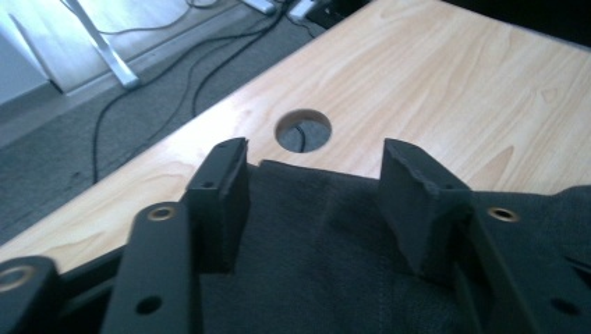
[request] The point at (63, 102) is how far from the camera?
[reply] approx. 132.1 centimetres
[request] The point at (117, 217) is how far from the camera?
[reply] approx. 23.0 centimetres
[request] The point at (420, 20) is how far from the camera?
[reply] approx. 33.3 centimetres
[request] The point at (32, 96) is how far from the camera?
[reply] approx. 129.5 centimetres
